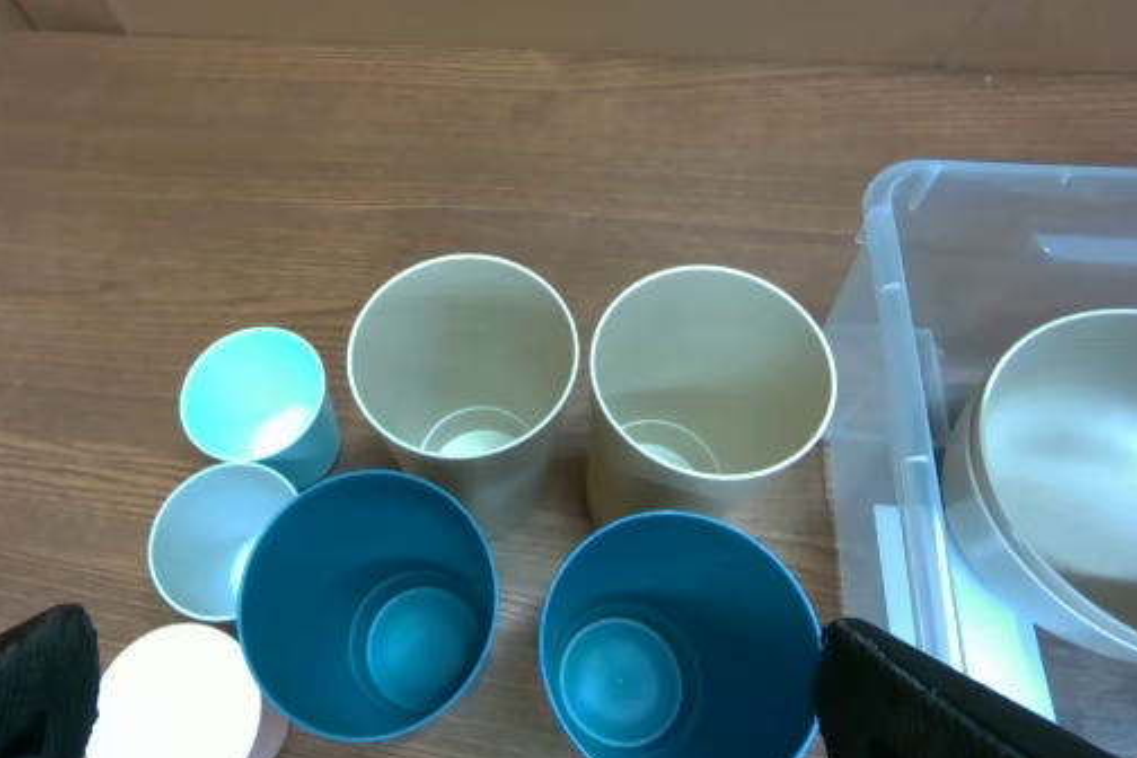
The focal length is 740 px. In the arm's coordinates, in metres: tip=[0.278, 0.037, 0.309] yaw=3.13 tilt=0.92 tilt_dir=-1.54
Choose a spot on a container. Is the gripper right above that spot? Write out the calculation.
Container: pixel (1009, 247)
Where the gripper would land: (500, 722)
Offset right in the picture ~ 0.268 m
Offset up in the picture ~ 0.219 m
Picture right, in the arm's axes = (cos(yaw), sin(yaw)) = (cos(3.13), sin(3.13)) = (-1.000, 0.012)
Picture up, in the arm's axes = (-sin(yaw), cos(yaw)) = (-0.012, -1.000)
Move = offset right * picture right + offset up * picture up = 0.268 * (-1.000, 0.012) + 0.219 * (-0.012, -1.000) = (-0.271, -0.216) m
New position = tip + move = (0.278, 0.037) + (-0.271, -0.216) = (0.007, -0.179) m
Distance to move = sqrt((-0.271)**2 + (-0.216)**2) = 0.347 m
Lined up (within 0.02 m)? 0.347 >= 0.02, so no
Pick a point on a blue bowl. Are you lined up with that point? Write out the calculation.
Blue bowl: pixel (373, 583)
Where the gripper would land: (500, 722)
Offset right in the picture ~ -0.061 m
Offset up in the picture ~ 0.061 m
Picture right, in the arm's axes = (cos(yaw), sin(yaw)) = (cos(3.13), sin(3.13)) = (-1.000, 0.012)
Picture up, in the arm's axes = (-sin(yaw), cos(yaw)) = (-0.012, -1.000)
Move = offset right * picture right + offset up * picture up = -0.061 * (-1.000, 0.012) + 0.061 * (-0.012, -1.000) = (0.060, -0.062) m
New position = tip + move = (0.278, 0.037) + (0.060, -0.062) = (0.338, -0.025) m
Distance to move = sqrt(0.060**2 + (-0.062)**2) = 0.086 m
Lined up (within 0.02 m)? 0.086 >= 0.02, so no
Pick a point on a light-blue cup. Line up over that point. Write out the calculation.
Light-blue cup: pixel (258, 411)
Where the gripper would land: (500, 722)
Offset right in the picture ~ -0.137 m
Offset up in the picture ~ 0.163 m
Picture right, in the arm's axes = (cos(yaw), sin(yaw)) = (cos(3.13), sin(3.13)) = (-1.000, 0.012)
Picture up, in the arm's axes = (-sin(yaw), cos(yaw)) = (-0.012, -1.000)
Move = offset right * picture right + offset up * picture up = -0.137 * (-1.000, 0.012) + 0.163 * (-0.012, -1.000) = (0.135, -0.165) m
New position = tip + move = (0.278, 0.037) + (0.135, -0.165) = (0.413, -0.128) m
Distance to move = sqrt(0.135**2 + (-0.165)**2) = 0.213 m
Lined up to begin with (within 0.02 m)? 0.213 >= 0.02, so no
